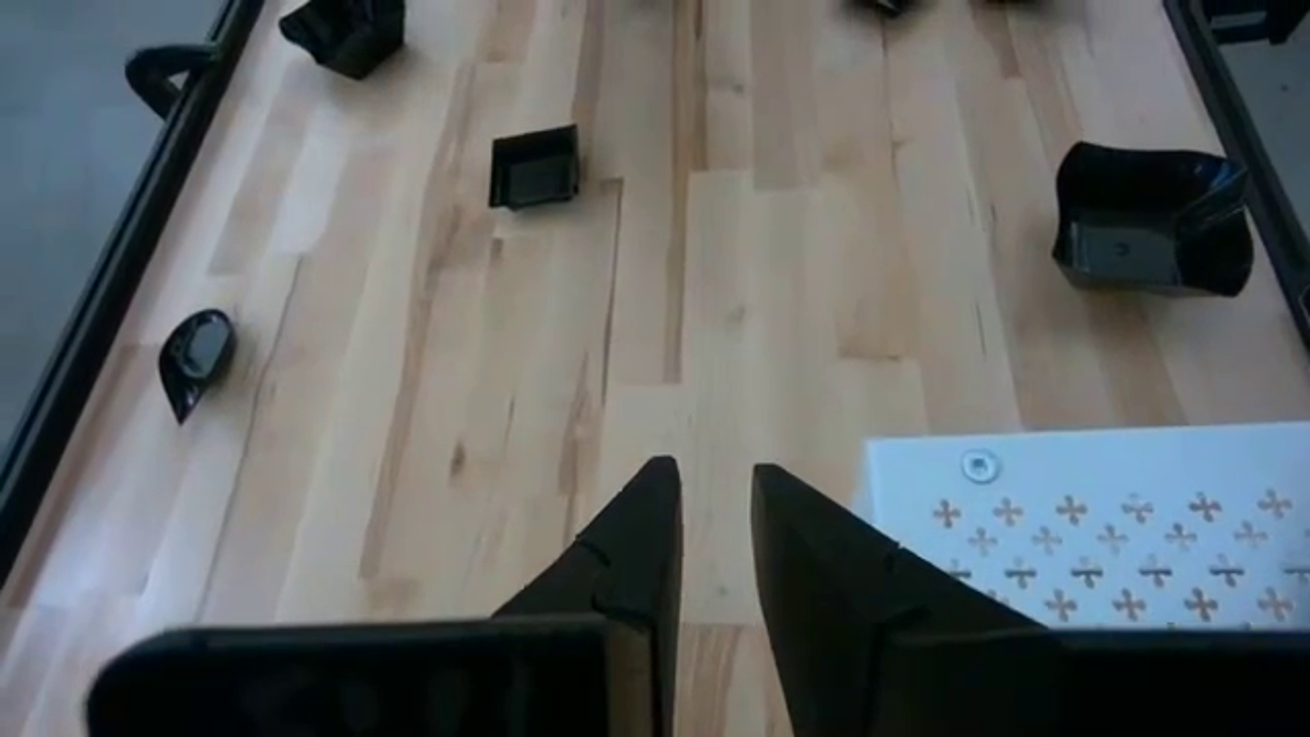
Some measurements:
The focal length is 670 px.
Input: Could you tell me the width of the glossy black teardrop-shaped mini plate at (197, 349)? Spell it out.
Output: Six centimetres.
